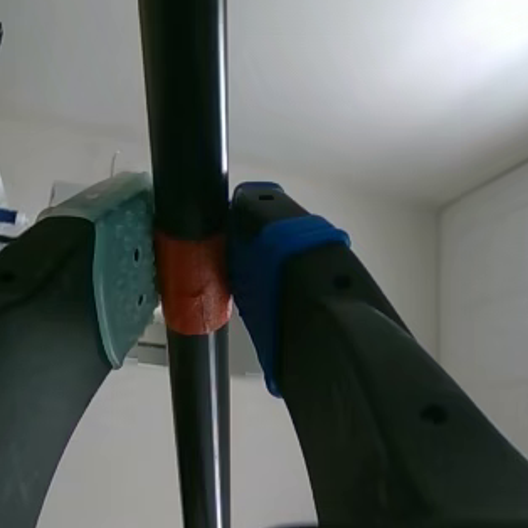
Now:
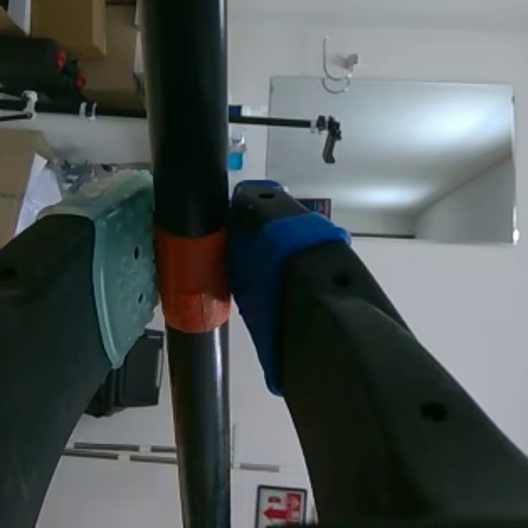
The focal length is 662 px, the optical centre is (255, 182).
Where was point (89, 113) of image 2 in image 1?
out of view
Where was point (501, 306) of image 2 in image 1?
[254, 441]
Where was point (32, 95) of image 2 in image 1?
out of view
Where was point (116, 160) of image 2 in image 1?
out of view
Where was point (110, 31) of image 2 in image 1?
out of view
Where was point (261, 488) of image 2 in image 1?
out of view
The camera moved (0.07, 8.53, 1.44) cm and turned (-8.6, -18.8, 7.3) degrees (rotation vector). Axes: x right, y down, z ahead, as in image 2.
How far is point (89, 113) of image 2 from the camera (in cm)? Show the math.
In image 1: out of view, so can't triangulate
Estimated depth: about 155.0 cm
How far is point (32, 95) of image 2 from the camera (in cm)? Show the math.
In image 1: out of view, so can't triangulate
Estimated depth: about 156.4 cm
